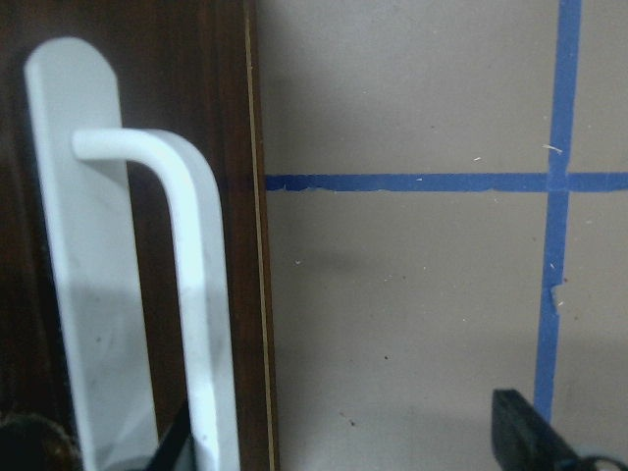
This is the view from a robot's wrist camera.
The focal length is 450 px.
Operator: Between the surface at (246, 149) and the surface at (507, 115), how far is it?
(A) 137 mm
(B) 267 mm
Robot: A
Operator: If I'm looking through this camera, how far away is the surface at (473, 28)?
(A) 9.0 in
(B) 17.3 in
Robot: A
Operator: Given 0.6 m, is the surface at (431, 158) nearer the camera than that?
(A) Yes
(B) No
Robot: A
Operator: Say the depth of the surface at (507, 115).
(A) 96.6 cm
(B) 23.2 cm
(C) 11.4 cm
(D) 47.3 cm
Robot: B
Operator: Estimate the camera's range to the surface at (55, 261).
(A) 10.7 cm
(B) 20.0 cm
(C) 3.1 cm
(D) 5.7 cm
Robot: A
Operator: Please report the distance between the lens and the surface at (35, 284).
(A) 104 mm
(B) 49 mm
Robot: A
